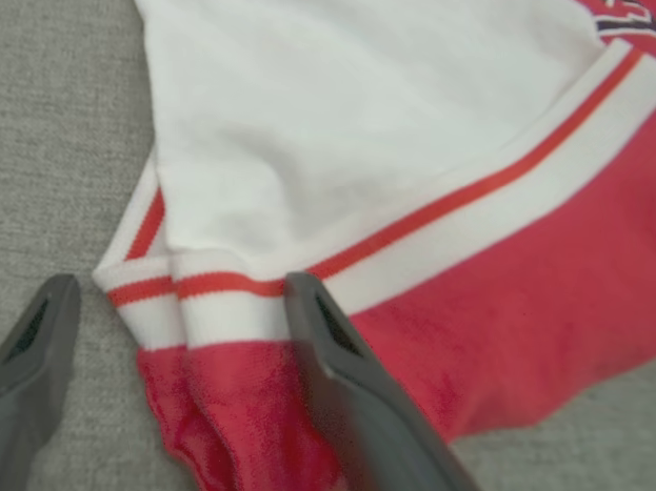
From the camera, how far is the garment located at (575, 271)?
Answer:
12.6 cm.
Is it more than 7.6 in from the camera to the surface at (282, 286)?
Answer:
No.
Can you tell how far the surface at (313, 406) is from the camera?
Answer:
9.0 cm.
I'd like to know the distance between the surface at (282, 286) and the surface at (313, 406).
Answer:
2.6 cm.
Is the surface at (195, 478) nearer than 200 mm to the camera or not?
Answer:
Yes.
